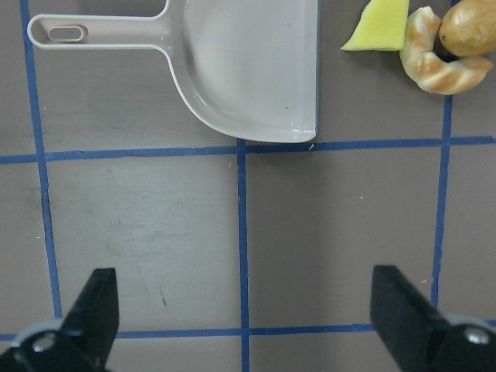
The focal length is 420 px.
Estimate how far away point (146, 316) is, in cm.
53.9
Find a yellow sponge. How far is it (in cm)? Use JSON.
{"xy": [380, 30], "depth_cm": 44.0}
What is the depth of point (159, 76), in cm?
48.1
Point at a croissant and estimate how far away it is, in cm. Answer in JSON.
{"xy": [436, 75], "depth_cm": 45.4}
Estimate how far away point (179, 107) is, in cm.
48.8
